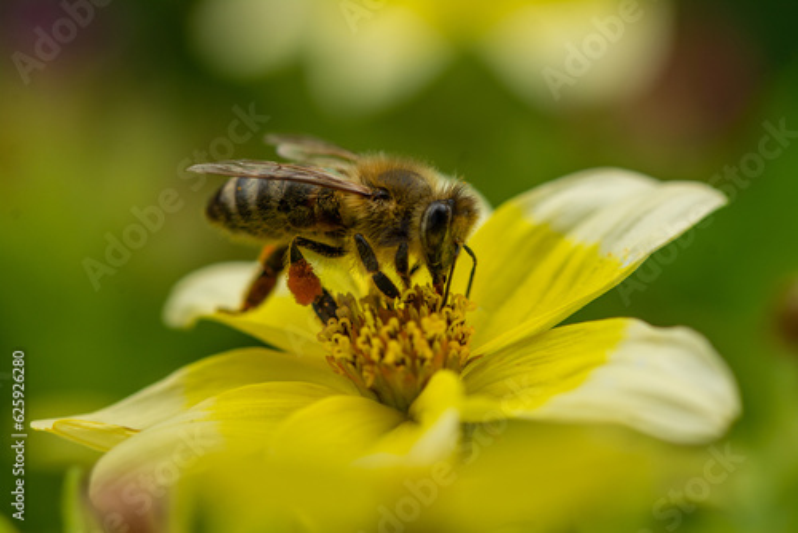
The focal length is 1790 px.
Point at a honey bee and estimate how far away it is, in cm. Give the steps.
Location: (342, 216)
Endpoints: (211, 203), (473, 228)
Size in the image = sqrt((473 - 211)**2 + (228 - 203)**2) = 263 px
Actual size ~ 1.3 cm
Distance = focal length * actual size / size in the image = 1790 * 1.3 / 263 = 8.8 cm
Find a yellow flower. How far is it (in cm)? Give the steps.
Location: (431, 351)
Endpoints: (39, 428), (723, 203)
Size in the image = sqrt((723 - 39)**2 + (428 - 203)**2) = 720 px
Actual size ~ 3.3 cm
Distance = focal length * actual size / size in the image = 1790 * 3.3 / 720 = 8.2 cm
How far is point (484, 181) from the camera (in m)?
0.13
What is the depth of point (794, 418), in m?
0.09
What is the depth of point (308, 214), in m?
0.09
